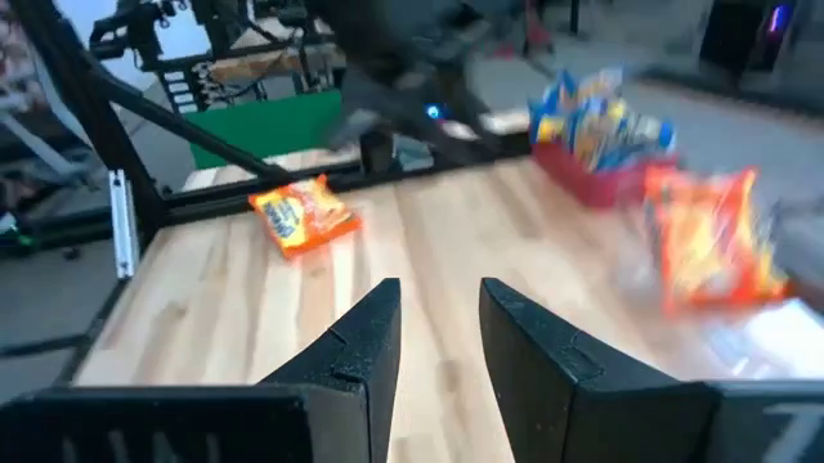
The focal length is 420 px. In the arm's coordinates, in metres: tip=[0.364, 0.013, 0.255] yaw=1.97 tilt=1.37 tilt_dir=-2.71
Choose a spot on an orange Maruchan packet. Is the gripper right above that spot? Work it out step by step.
Orange Maruchan packet: pixel (719, 272)
Going straight down, the gripper lands: below the picture
Offset right in the picture ≈ 0.250 m
Offset up in the picture ≈ 0.224 m
Picture right, in the arm's axes = (cos(yaw), sin(yaw)) = (cos(1.97), sin(1.97)) = (-0.389, 0.921)
Picture up, in the arm's axes = (-sin(yaw), cos(yaw)) = (-0.921, -0.389)
Move = offset right × picture right + offset up × picture up = 0.250 × (-0.389, 0.921) + 0.224 × (-0.921, -0.389) = (-0.304, 0.143) m
Goal = tip + move = (0.364, 0.013) + (-0.304, 0.143) = (0.060, 0.156) m
Distance to move = √((-0.304)² + 0.143²) = 0.336 m
Lined up (within 0.02 m)? 0.336 ≥ 0.02, so no
